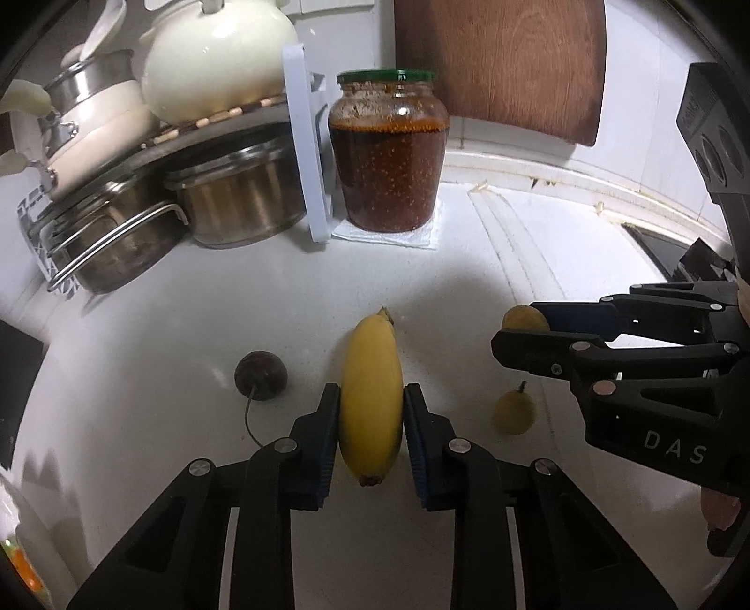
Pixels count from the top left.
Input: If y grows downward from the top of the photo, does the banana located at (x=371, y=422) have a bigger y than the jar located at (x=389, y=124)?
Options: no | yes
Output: yes
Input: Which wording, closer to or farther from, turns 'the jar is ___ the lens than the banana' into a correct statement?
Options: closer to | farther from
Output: farther from
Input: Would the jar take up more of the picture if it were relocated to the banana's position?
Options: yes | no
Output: yes
